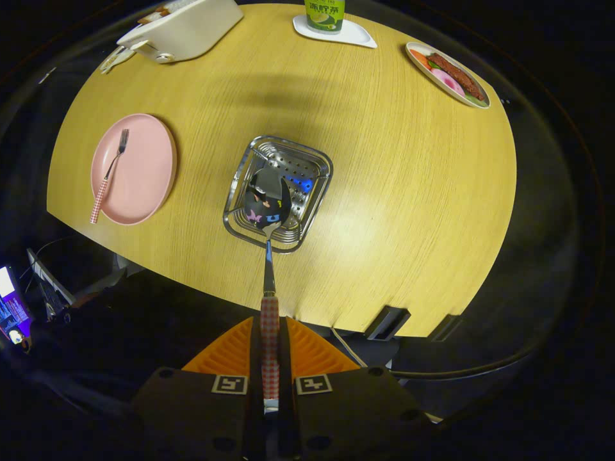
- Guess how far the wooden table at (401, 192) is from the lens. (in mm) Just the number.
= 262
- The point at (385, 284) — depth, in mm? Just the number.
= 298
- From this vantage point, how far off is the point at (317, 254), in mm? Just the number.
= 285
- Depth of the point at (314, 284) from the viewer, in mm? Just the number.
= 297
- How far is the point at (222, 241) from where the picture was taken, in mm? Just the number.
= 282
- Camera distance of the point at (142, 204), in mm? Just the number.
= 256
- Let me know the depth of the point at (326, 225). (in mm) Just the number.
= 274
